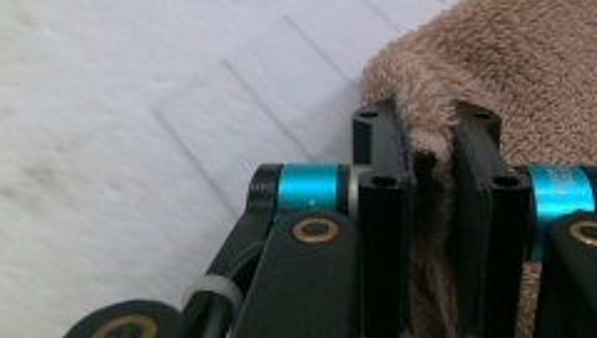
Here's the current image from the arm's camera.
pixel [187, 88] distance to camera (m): 0.129
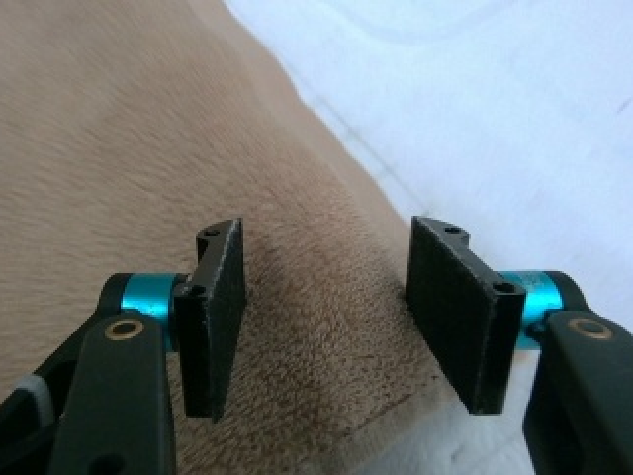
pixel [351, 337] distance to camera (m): 0.108
